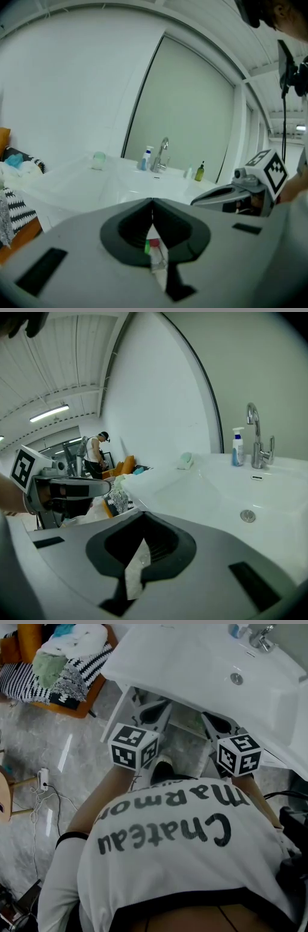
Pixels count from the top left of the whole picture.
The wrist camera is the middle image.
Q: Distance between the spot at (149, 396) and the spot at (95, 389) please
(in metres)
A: 2.262 metres
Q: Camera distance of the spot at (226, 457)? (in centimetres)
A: 42.2 centimetres
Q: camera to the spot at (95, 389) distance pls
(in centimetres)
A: 172.4 centimetres
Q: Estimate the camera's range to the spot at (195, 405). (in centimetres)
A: 48.1 centimetres
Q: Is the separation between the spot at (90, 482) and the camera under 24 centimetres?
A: yes
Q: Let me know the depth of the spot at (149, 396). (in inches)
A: 30.1 inches
